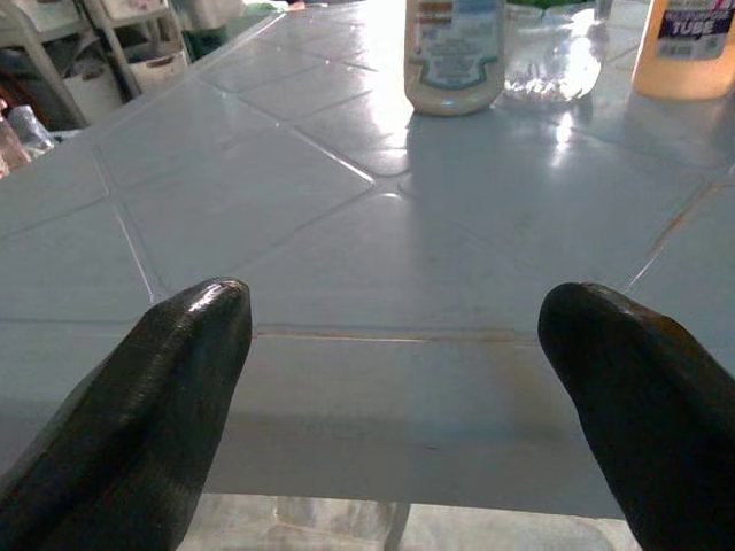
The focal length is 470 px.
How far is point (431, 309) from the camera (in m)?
0.14
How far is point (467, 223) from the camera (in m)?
0.18
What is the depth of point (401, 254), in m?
0.17
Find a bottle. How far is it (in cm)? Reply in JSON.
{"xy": [453, 62], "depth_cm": 25.3}
